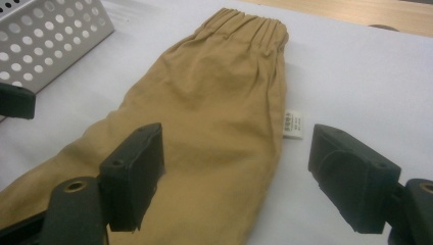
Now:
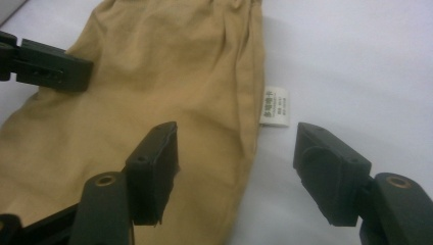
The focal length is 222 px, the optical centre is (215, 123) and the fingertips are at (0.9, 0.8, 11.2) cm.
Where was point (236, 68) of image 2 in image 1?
[268, 94]
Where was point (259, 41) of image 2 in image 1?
[283, 78]
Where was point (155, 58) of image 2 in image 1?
[205, 86]
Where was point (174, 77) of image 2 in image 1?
[217, 99]
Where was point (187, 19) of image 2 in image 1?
[231, 61]
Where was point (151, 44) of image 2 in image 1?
[203, 76]
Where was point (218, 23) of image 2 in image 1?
[253, 65]
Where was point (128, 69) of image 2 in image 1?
[183, 92]
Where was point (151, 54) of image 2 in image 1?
[202, 83]
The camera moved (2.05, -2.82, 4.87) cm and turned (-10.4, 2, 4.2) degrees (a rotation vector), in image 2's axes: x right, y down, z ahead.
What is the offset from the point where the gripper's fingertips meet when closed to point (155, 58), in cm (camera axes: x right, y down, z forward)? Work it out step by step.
Match in image 1: (205, 86)
Lens distortion: small
Corrected for the turn = (205, 86) rotated by (10.4, -2, -4.2) degrees = (192, 44)
Disparity in x = 192 - 155 = 37 px
Pixels from centre = 192 - 215 = -23 px
Depth = (focal length * move right - pixels from centre * move ahead) / disparity = (222 * 2.05 - (-23) * 4.87) / 37 = (455.1 - (-112.01)) / 37 = 567.11 / 37 = 15.3 cm
Right of the camera = (x - centre x) * depth / focal length = (155 - 215) * 15.3 / 222 = -4.1 cm
Down from the camera = (y - centre y) * depth / focal length = (58 - 123) * 15.3 / 222 = -4.5 cm
From the fingertips = (right, down, depth) - fingertips = (-4.1, -4.5, 15.3) - (0.9, 0.8, 11.2) = (-5.0, -5.3, 4.1) cm
Between the fingers? no
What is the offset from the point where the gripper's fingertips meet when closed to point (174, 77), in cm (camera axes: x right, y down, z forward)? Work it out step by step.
Match in image 1: (217, 99)
Lens distortion: small
Corrected for the turn = (217, 99) rotated by (10.4, -2, -4.2) degrees = (206, 57)
Disparity in x = 206 - 174 = 32 px
Pixels from centre = 206 - 215 = -9 px
Depth = (focal length * move right - pixels from centre * move ahead) / disparity = (222 * 2.05 - (-9) * 4.87) / 32 = (455.1 - (-43.83)) / 32 = 498.93 / 32 = 15.6 cm
Right of the camera = (x - centre x) * depth / focal length = (174 - 215) * 15.6 / 222 = -2.9 cm
Down from the camera = (y - centre y) * depth / focal length = (77 - 123) * 15.6 / 222 = -3.2 cm
From the fingertips = (right, down, depth) - fingertips = (-2.9, -3.2, 15.6) - (0.9, 0.8, 11.2) = (-3.8, -4.0, 4.4) cm
Between the fingers? no
